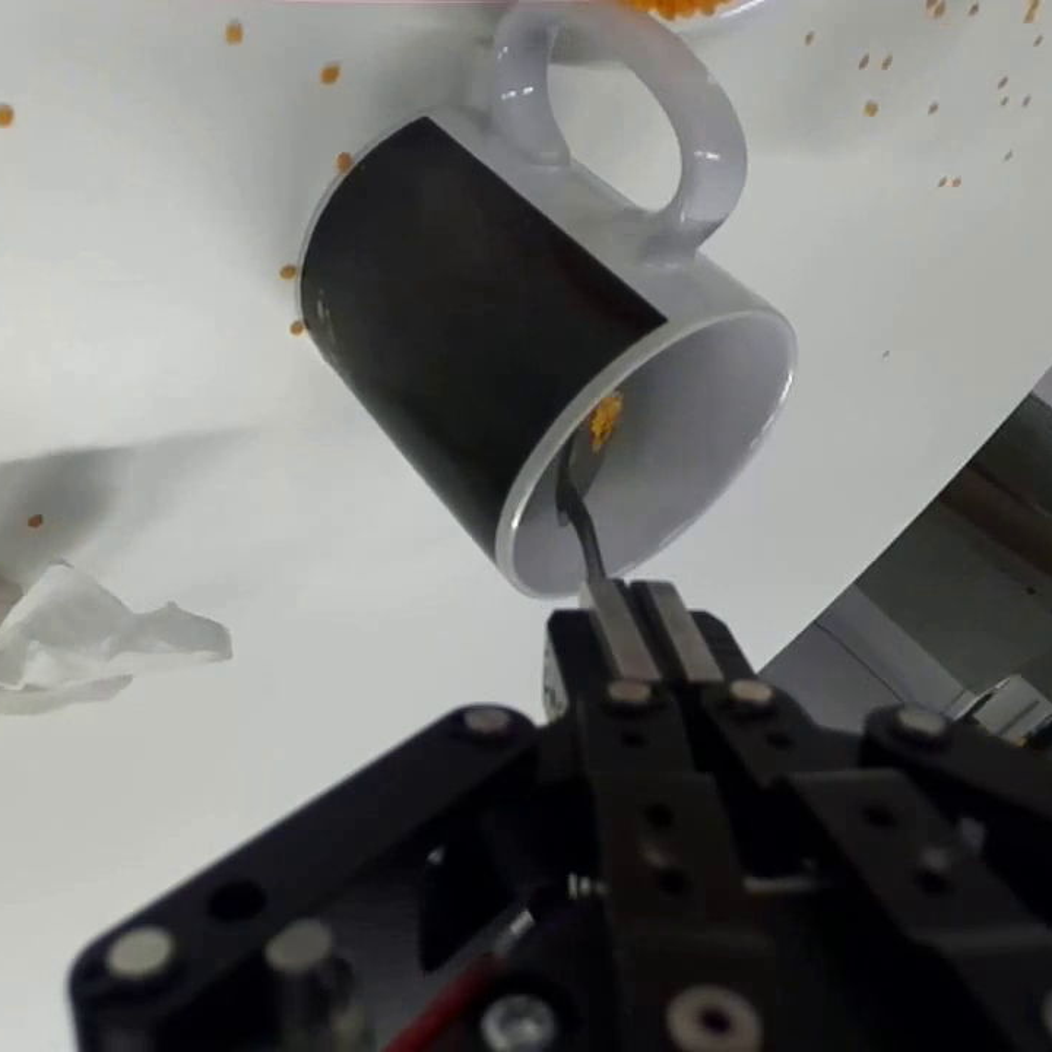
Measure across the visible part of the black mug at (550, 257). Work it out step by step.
True span ~ 12.2 cm
Edge pixels: (430, 112), (733, 477)
Span in pixels = sqrt((733 - 430)**2 + (477 - 112)**2) = 474 px
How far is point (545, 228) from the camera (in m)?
0.221
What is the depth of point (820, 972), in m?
0.087
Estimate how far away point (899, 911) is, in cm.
8.3
